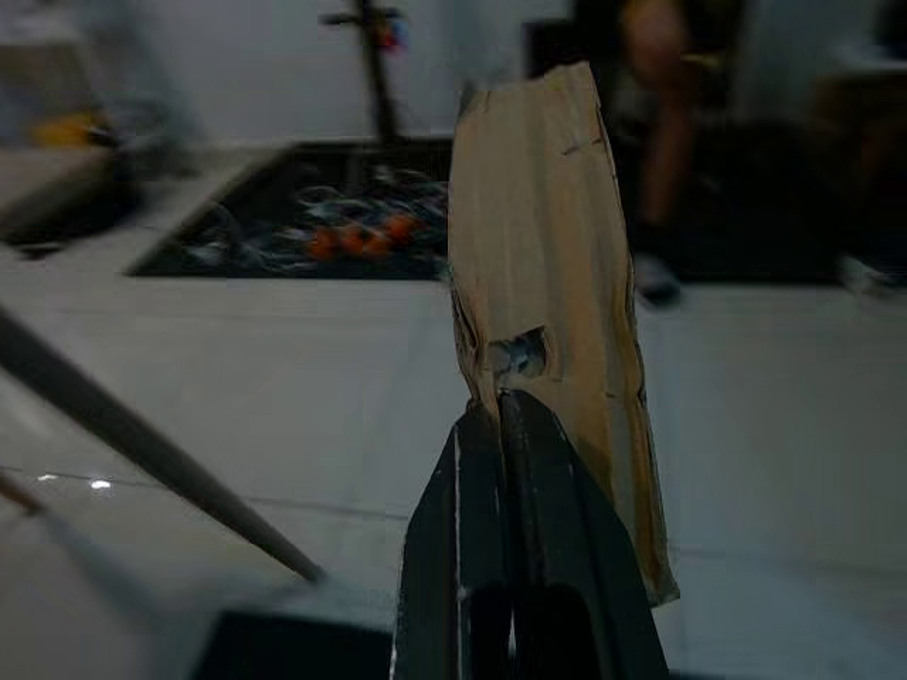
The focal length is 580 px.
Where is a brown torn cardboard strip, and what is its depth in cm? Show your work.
Position in the image: (540, 258)
Opposite edges: (458, 356), (636, 331)
Apparent size = √((636 - 458)² + (356 - 331)²) = 180 px
Actual size ≈ 4.0 cm
Depth = focal length × actual size / apparent size = 580 × 4.0 / 180 = 12.9 cm
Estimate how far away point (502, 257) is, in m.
0.137
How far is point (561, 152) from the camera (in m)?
0.146
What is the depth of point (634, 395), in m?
0.121
